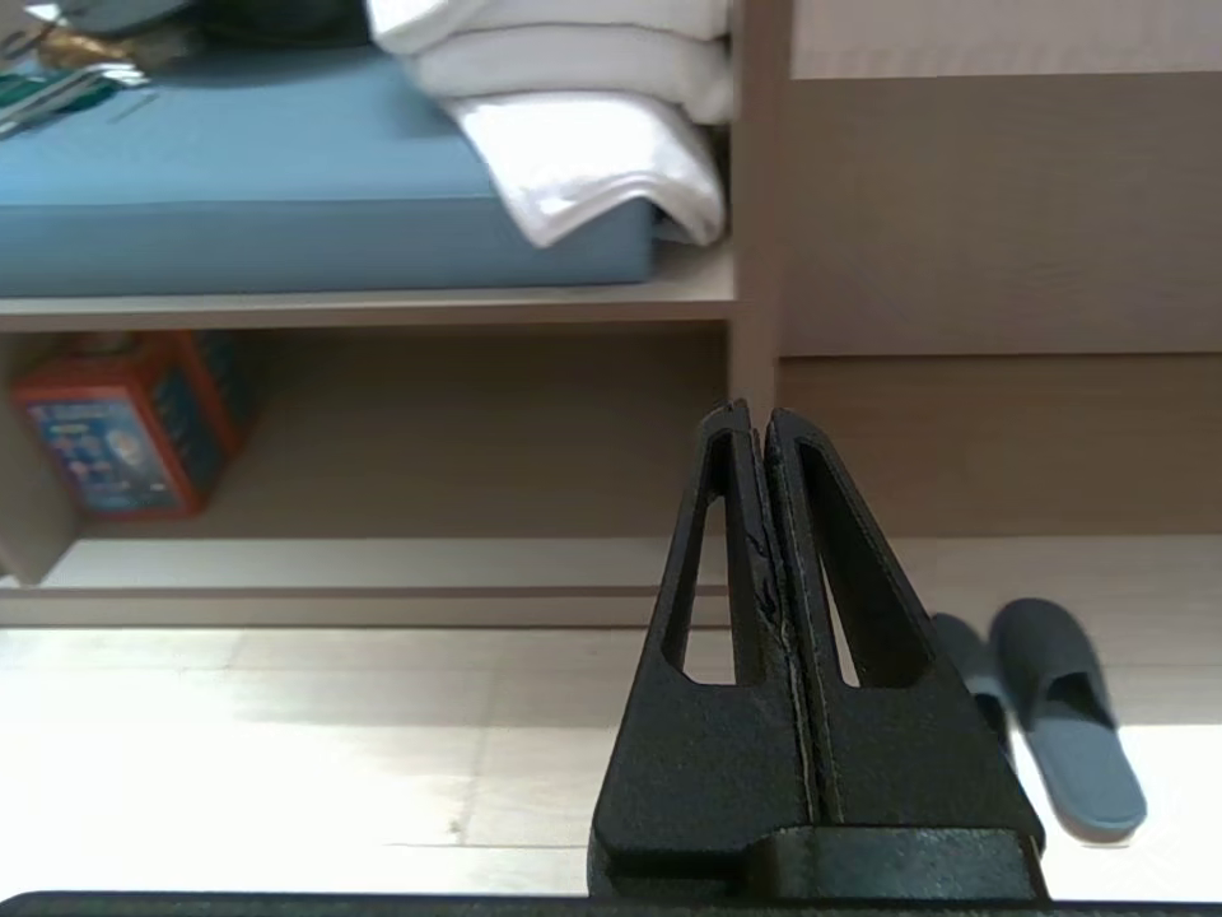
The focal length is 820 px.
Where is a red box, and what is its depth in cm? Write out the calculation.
Location: (107, 399)
Endpoints: (76, 345), (180, 515)
Apparent span = sqrt((180 - 76)**2 + (515 - 345)**2) = 199 px
Real span ~ 21.9 cm
Distance from the camera = focal length * real span / apparent span = 820 * 21.9 / 199 = 90.2 cm
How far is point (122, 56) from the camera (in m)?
0.811
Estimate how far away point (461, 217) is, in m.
0.649
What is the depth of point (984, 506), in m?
1.067
